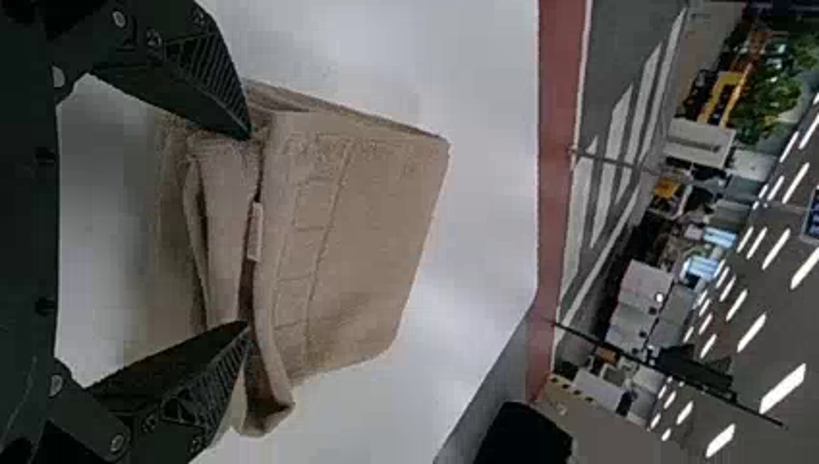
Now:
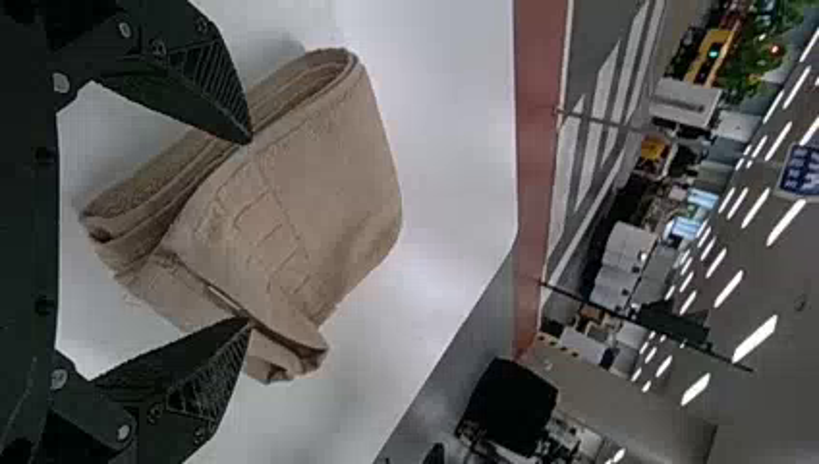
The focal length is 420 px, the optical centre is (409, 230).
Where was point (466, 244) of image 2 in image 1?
[485, 308]
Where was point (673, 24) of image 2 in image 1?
[683, 67]
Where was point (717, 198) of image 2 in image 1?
[735, 237]
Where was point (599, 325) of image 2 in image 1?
[615, 367]
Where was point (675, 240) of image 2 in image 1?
[691, 280]
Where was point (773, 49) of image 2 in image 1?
[786, 91]
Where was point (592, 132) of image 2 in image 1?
[605, 172]
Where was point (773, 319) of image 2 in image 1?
[801, 369]
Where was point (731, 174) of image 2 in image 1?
[748, 213]
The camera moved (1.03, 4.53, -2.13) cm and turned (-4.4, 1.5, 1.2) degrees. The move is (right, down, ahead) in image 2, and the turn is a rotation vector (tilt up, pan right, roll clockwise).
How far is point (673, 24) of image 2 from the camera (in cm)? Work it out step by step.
Match in image 1: (683, 67)
Lens distortion: small
With the camera's turn undone = (683, 67) rotated by (4.4, -1.5, -1.2) degrees = (673, 26)
Parallax in y = 26 − 24 = 2 px, too small to triangulate
Depth by eye ≈ 592.4 cm
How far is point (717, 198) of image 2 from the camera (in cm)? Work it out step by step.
Match in image 1: (735, 237)
Lens distortion: small
With the camera's turn undone = (735, 237) rotated by (4.4, -1.5, -1.2) degrees = (718, 198)
Parallax in x = 718 − 717 = 1 px, too small to triangulate
Depth by eye ≈ 707.8 cm
